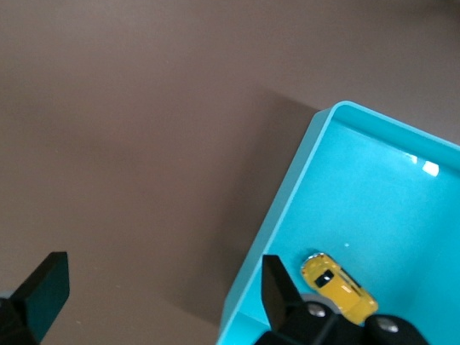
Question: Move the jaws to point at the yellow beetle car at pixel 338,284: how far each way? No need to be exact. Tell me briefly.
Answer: It needs 20 cm right and 14 cm down.

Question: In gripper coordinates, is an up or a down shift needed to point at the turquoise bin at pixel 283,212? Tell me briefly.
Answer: The gripper should go down.

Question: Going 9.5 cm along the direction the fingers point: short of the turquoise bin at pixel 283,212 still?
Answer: yes

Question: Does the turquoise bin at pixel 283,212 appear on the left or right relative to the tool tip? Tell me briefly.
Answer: Right, judging by the image.

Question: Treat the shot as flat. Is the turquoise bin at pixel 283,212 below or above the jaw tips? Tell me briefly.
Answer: In the shot, the turquoise bin at pixel 283,212 is above the jaw tips.

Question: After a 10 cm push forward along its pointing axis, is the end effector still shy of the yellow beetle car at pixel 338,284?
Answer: yes

